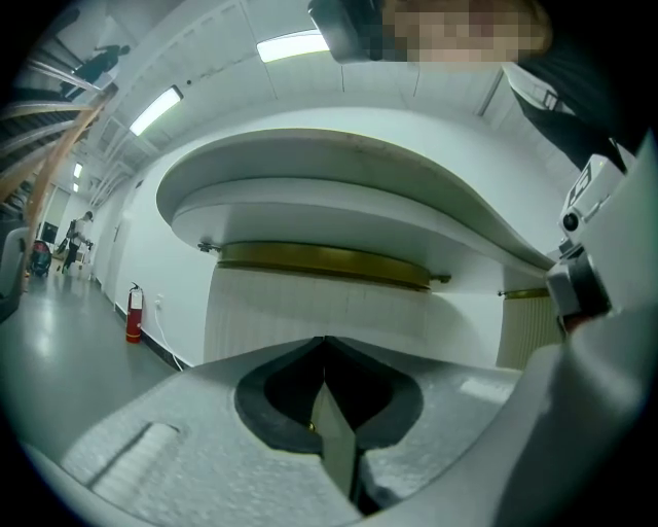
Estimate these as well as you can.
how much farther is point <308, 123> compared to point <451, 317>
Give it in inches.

16.1 in

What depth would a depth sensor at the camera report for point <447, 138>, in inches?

32.5 in

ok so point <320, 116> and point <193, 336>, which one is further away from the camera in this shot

point <320, 116>

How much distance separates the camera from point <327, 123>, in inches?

38.0 in

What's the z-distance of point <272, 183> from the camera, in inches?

3.1 in

